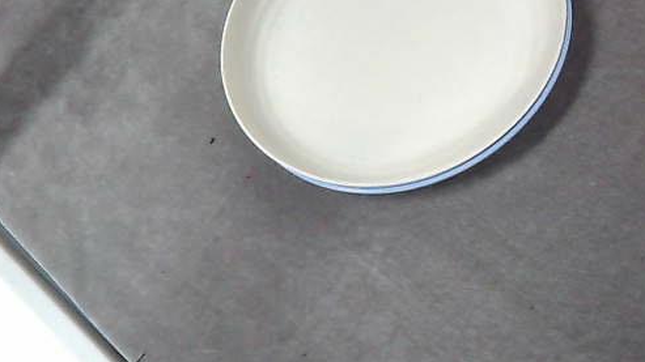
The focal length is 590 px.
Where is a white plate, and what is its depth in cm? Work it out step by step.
Pixel: (385, 59)
Endpoints: (221, 64), (561, 64)
Size in pixels = 561 − 221 = 340 px
Physical size ≈ 20.8 cm
Distance from the camera = focal length × physical size / size in pixels = 590 × 20.8 / 340 = 36.1 cm
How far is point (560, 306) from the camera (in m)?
0.303
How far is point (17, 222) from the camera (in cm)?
46.1
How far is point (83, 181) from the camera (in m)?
0.449
